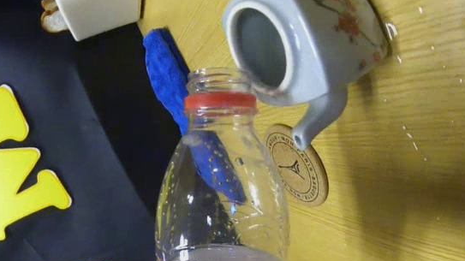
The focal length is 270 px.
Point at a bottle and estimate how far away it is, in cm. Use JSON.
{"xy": [223, 213], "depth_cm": 9.3}
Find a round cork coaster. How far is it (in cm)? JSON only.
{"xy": [310, 179], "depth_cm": 32.1}
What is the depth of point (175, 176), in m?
0.100
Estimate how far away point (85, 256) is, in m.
0.578
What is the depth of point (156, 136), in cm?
58.6
